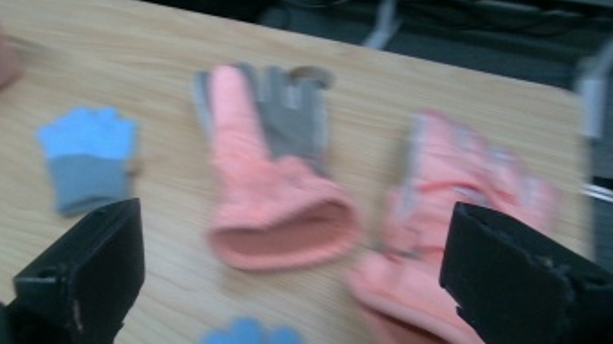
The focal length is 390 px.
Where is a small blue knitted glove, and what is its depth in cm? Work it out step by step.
Location: (88, 139)
Opposite edges: (49, 168), (134, 146)
Size in pixels = sqrt((134 - 49)^2 + (168 - 146)^2) = 88 px
Physical size ≈ 7.0 cm
Distance = focal length * physical size / size in pixels = 390 * 7.0 / 88 = 31.0 cm
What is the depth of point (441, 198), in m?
0.238
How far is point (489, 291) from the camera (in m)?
0.079
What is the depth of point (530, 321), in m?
0.068
